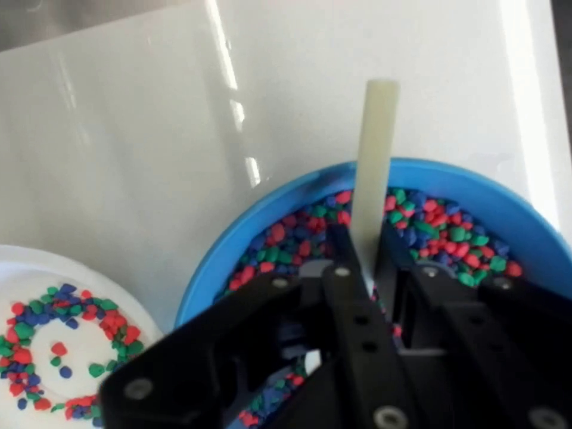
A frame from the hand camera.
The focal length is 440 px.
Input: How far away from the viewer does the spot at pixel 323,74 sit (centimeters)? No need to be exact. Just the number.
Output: 22
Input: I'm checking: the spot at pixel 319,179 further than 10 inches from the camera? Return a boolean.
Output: false
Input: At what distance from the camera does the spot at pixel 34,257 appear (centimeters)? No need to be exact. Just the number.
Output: 18
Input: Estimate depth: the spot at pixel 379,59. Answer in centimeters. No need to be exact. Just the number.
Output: 22
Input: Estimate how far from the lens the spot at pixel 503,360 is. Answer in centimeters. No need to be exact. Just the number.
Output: 9
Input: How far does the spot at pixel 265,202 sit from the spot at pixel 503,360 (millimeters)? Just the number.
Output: 104
